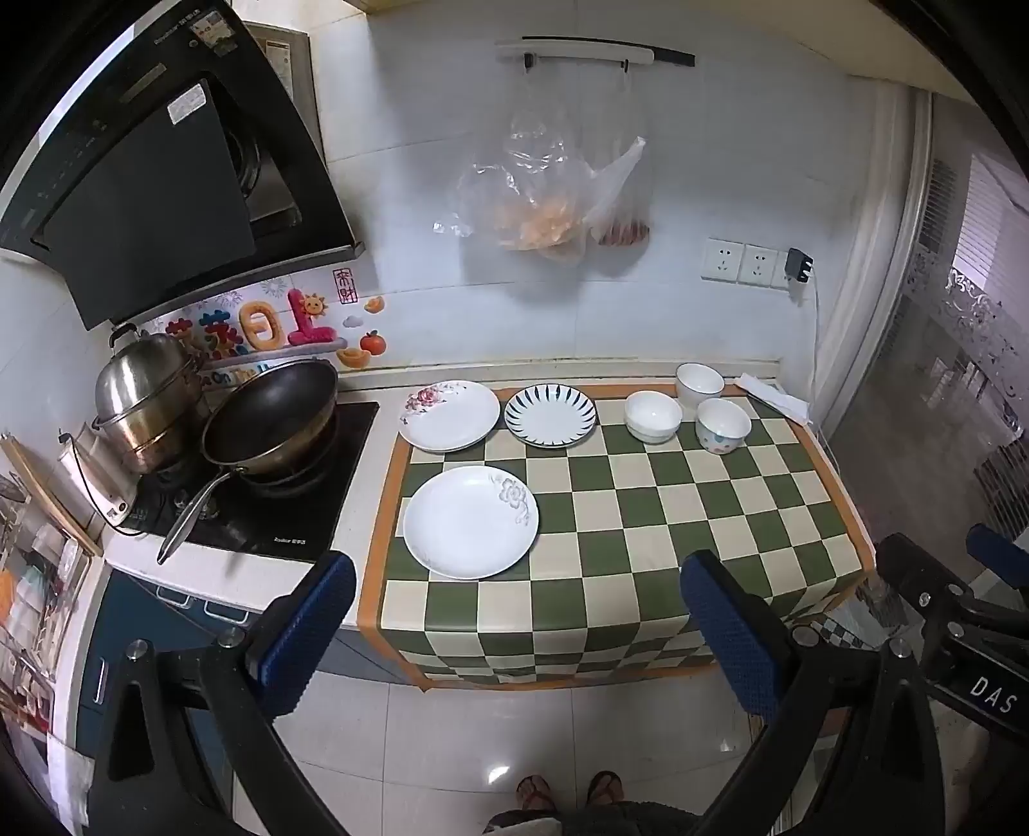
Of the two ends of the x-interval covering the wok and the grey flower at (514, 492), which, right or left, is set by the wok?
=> left
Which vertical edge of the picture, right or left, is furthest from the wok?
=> right
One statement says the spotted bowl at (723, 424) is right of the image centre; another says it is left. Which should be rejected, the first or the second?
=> the second
